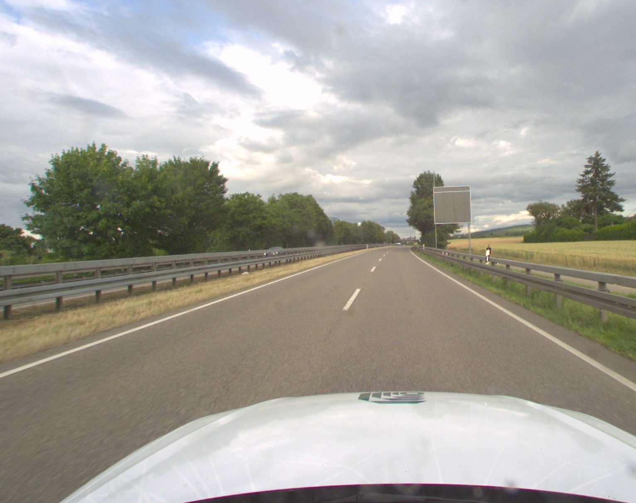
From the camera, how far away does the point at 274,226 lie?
213ft

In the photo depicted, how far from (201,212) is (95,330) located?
34502 millimetres

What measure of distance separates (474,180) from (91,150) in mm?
32831

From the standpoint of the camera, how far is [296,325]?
762 cm

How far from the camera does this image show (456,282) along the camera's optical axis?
46.6 feet

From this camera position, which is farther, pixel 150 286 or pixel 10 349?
pixel 150 286

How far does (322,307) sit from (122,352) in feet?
14.2

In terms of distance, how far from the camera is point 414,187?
65919 millimetres

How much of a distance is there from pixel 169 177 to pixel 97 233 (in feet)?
21.3

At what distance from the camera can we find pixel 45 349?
6.74 m

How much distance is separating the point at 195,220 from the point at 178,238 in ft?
9.97

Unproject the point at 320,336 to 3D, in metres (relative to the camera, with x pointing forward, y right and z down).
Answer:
(6.68, 0.10, 1.37)

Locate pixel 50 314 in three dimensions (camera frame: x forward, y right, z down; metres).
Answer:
(10.47, -5.95, 1.42)

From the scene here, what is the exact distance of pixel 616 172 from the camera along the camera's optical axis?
6038cm

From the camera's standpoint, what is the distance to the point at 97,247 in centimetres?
3221

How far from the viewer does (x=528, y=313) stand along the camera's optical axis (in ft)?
24.9

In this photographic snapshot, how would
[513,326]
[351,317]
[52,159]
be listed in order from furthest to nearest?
1. [52,159]
2. [351,317]
3. [513,326]

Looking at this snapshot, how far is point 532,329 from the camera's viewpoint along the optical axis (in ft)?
20.4

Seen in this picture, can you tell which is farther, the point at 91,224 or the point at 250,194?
the point at 250,194

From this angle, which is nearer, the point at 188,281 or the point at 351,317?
the point at 351,317

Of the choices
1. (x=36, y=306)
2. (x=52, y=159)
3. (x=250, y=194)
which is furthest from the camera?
(x=250, y=194)

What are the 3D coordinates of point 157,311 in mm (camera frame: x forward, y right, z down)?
(9645, -3401, 1304)

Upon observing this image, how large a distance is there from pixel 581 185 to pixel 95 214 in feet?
227
